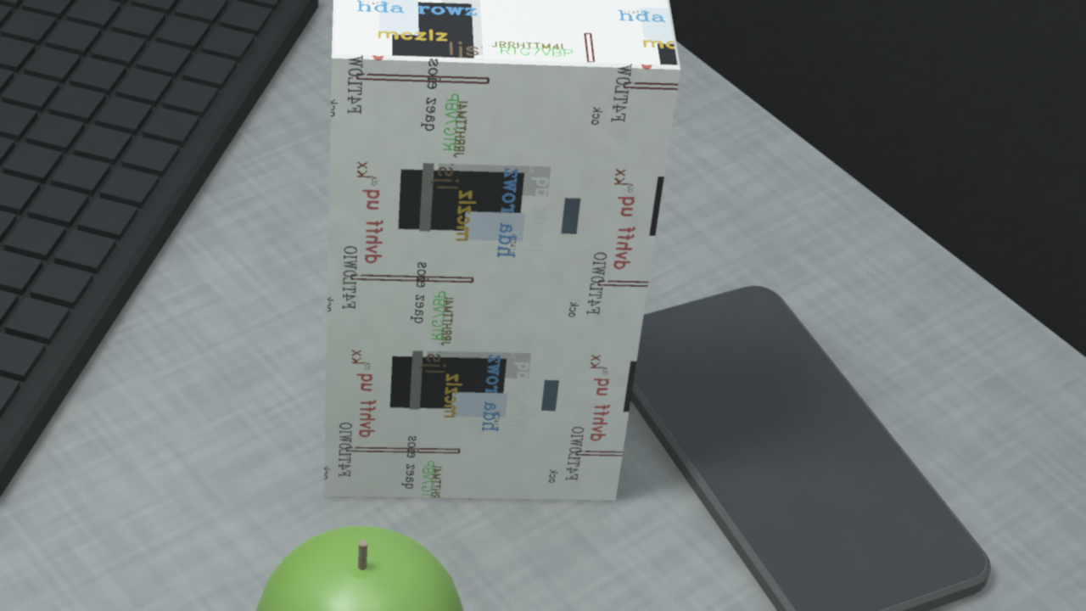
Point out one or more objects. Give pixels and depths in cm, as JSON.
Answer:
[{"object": "phone", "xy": [797, 462], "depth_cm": 73.1}]

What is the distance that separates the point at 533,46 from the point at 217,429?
0.658 feet

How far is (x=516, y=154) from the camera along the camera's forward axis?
2.038 feet

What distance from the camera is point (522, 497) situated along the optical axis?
718 millimetres

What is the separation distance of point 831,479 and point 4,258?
0.294 meters

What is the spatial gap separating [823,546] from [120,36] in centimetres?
35.2

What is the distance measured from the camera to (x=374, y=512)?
710 mm

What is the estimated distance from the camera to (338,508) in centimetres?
71.0

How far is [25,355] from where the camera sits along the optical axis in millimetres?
727

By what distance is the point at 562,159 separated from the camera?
2.045 feet

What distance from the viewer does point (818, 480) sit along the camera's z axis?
2.380 feet

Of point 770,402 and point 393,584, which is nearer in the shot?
point 393,584

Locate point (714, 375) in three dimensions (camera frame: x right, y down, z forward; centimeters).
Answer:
(5.9, 2.4, 75.9)

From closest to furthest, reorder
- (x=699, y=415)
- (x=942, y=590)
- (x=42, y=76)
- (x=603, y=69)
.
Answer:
1. (x=603, y=69)
2. (x=942, y=590)
3. (x=699, y=415)
4. (x=42, y=76)

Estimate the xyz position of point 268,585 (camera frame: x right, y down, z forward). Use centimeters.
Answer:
(-7.9, 8.0, 63.1)

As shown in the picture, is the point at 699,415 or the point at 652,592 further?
the point at 699,415

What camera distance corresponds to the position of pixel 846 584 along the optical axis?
69.3 centimetres

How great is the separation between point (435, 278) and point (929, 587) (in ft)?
0.615
